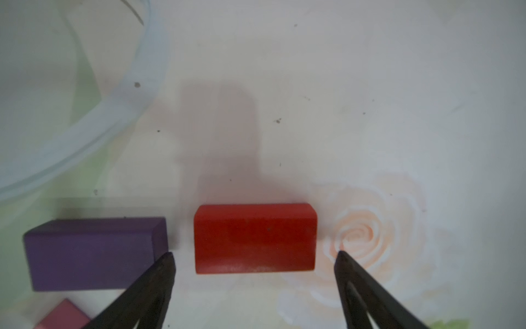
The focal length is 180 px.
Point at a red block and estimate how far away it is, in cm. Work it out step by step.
Location: (247, 238)
Endpoints: (194, 239), (316, 237)
Span in the image = √((316 − 194)² + (239 − 237)²) = 122 px
Real span ≈ 6.1 cm
Distance = focal length × real span ÷ span in the image = 180 × 6.1 ÷ 122 = 9.0 cm
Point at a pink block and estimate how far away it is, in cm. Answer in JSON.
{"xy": [66, 317], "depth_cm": 10.7}
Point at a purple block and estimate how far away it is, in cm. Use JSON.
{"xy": [83, 254], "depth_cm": 9.2}
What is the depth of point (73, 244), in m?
0.091
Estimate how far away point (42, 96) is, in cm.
9.3
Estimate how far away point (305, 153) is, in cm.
10.2
